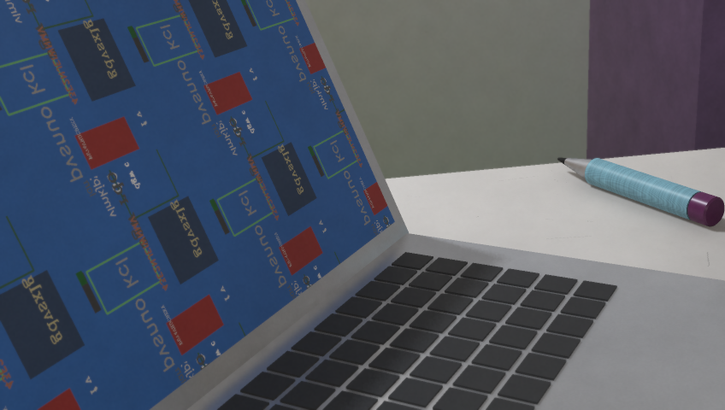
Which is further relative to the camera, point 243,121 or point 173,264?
point 243,121

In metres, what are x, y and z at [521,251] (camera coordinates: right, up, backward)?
(0.082, -0.024, -0.515)

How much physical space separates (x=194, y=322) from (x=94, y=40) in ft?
0.398

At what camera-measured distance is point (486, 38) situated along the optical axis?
2.880 meters

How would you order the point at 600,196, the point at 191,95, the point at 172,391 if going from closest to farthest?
the point at 172,391 < the point at 191,95 < the point at 600,196

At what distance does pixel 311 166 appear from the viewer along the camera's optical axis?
49.5 centimetres

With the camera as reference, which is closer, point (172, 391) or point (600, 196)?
point (172, 391)

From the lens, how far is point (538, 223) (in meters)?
0.581

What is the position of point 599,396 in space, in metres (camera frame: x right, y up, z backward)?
(0.091, -0.073, -0.381)

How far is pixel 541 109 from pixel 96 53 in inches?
101.29

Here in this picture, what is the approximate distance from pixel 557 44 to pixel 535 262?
2399 millimetres

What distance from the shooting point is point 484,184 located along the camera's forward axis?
649 millimetres

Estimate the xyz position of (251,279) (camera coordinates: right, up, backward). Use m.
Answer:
(-0.049, -0.033, -0.439)

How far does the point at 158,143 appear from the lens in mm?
416

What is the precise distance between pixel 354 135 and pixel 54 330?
0.224 metres

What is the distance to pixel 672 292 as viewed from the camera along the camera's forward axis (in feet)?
1.511

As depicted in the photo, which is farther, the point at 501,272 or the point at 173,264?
the point at 501,272

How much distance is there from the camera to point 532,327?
0.435 m

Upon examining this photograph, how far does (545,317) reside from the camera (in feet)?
1.453

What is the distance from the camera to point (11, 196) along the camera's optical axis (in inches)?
13.88

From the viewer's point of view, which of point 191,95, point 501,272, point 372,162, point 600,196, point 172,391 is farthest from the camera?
point 600,196

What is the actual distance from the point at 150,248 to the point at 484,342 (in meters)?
0.146

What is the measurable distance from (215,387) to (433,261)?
0.482ft
